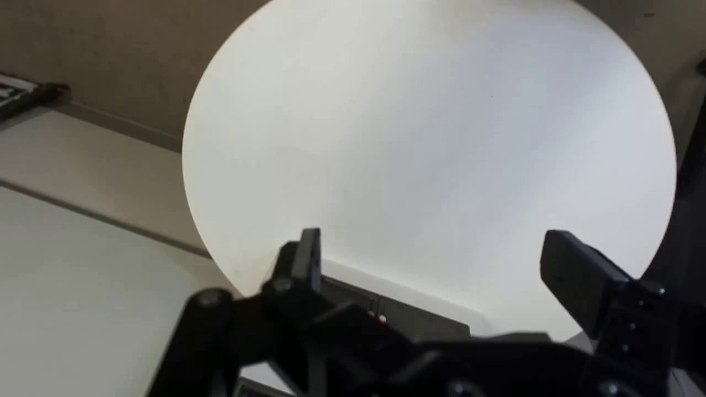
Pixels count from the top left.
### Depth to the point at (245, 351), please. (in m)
Maybe 0.110 m.

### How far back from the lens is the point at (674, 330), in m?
I'd say 0.094 m.

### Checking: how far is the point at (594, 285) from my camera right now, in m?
The depth is 0.129 m.

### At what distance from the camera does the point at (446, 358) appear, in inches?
3.3 in from the camera.

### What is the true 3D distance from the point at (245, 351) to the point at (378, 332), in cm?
Best guess: 4.1 cm.

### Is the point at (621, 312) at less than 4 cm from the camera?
no

